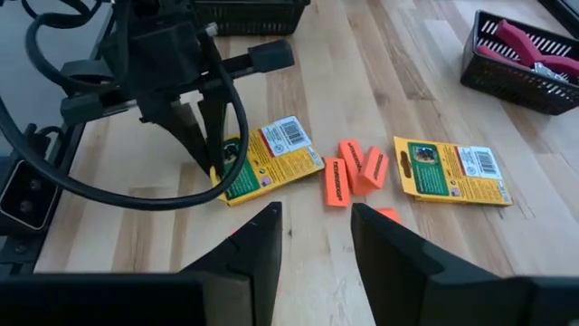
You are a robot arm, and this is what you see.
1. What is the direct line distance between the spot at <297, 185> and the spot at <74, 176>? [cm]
20.2 cm.
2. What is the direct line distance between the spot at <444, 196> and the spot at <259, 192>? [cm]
17.9 cm.
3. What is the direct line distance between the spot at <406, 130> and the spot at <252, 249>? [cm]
31.2 cm.
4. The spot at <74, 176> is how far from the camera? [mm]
263 mm.
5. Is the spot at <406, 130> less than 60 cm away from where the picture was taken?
Yep.
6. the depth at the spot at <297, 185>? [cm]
28.5 cm.
